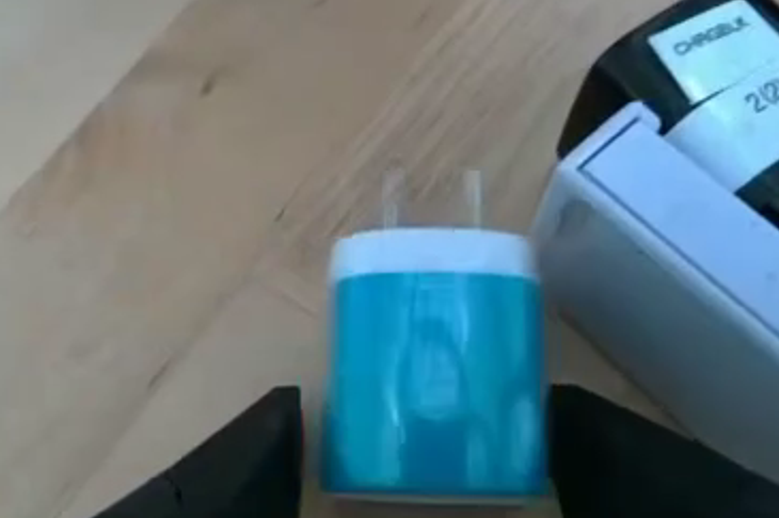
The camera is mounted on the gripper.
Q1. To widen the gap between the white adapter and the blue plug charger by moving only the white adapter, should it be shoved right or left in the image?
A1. Right.

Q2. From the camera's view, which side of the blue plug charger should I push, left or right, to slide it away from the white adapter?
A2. Right.

